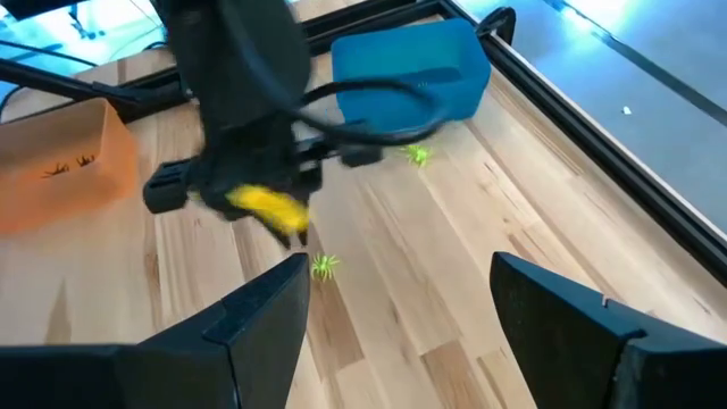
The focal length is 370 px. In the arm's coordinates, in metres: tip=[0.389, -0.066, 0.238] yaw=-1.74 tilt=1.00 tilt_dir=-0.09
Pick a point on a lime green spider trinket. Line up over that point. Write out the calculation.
Lime green spider trinket: at (324, 261)
Where the gripper would land: (422, 398)
Offset right in the picture ≈ -0.091 m
Offset up in the picture ≈ 0.130 m
Picture right, in the arm's axes = (cos(yaw), sin(yaw)) = (cos(-1.74), sin(-1.74)) = (-0.168, -0.986)
Picture up, in the arm's axes = (-sin(yaw), cos(yaw)) = (0.986, -0.168)
Move = offset right × picture right + offset up × picture up = -0.091 × (-0.168, -0.986) + 0.130 × (0.986, -0.168) = (0.143, 0.068) m
Target = tip + move = (0.389, -0.066) + (0.143, 0.068) = (0.532, 0.002) m
Length of the move = √(0.143² + 0.068²) = 0.158 m
Lined up before the move (within 0.02 m)? 0.158 ≥ 0.02, so no
